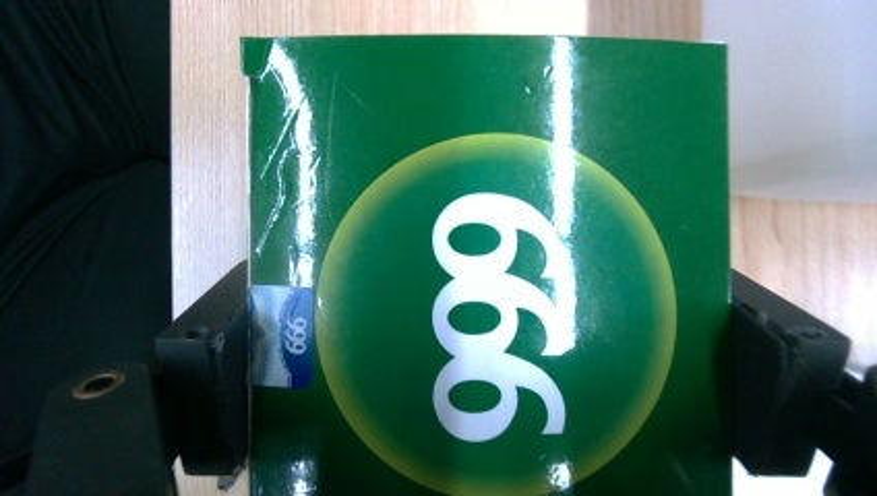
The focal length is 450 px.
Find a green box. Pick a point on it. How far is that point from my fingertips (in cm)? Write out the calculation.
Where the fingertips would meet: pixel (473, 273), depth ≈ 11.2 cm
Green box: pixel (489, 170), depth ≈ 7.2 cm
Forward = object depth − fingertip depth = 7.2 − 11.2 = -4.0 cm
Right of the fingertips ≈ -0.1 cm
Down from the fingertips ≈ -1.9 cm
Total distance = √(forward² + right² + down²) = √((-4.0)² + (-0.1)² + (-1.9)²) = 4.4 cm
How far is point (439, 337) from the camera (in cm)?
7.2
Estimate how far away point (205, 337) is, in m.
0.064
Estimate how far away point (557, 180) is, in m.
0.072
